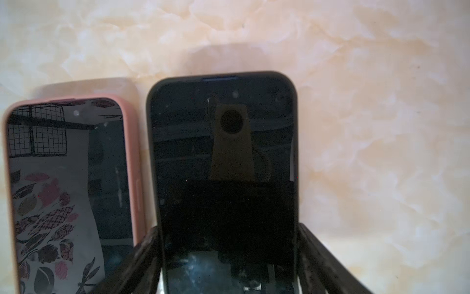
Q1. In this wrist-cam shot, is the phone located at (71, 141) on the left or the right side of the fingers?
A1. left

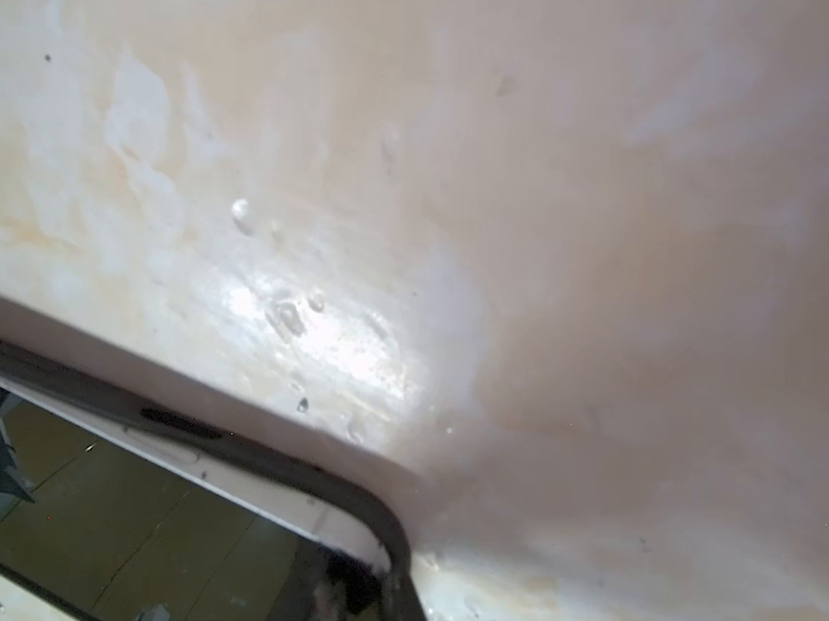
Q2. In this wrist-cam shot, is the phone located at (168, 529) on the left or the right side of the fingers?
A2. left

